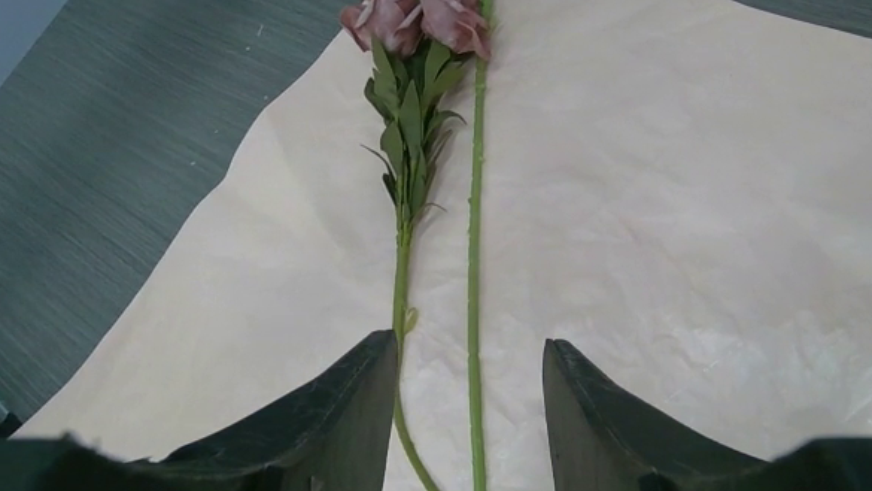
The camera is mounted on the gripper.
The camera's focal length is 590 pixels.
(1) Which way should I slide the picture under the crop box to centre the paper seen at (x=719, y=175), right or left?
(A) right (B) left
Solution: (B) left
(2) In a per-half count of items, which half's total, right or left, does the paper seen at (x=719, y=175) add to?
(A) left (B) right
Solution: (B) right
